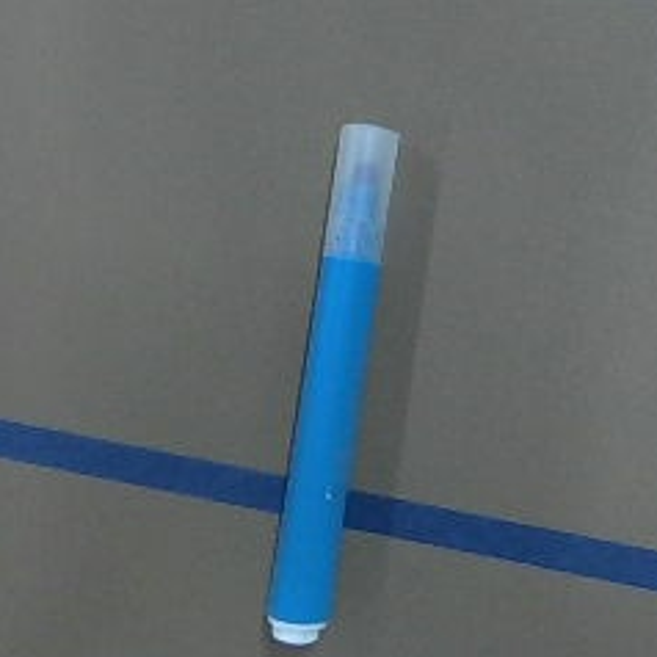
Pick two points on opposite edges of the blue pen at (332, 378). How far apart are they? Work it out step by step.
Real size ~ 13.3 cm
Edges: (295, 645), (369, 126)
Apparent size = sqrt((369 - 295)**2 + (645 - 126)**2) = 524 px
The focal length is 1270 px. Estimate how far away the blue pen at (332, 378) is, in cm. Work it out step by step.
Depth = focal length * real size / apparent size = 1270 * 13.3 / 524 = 32.2 cm
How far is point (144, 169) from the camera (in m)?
0.347
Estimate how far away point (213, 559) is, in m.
0.335
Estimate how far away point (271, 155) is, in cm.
34.5
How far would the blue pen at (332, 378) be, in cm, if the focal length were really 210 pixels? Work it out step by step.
Depth = focal length * real size / apparent size = 210 * 13.3 / 524 = 5.3 cm
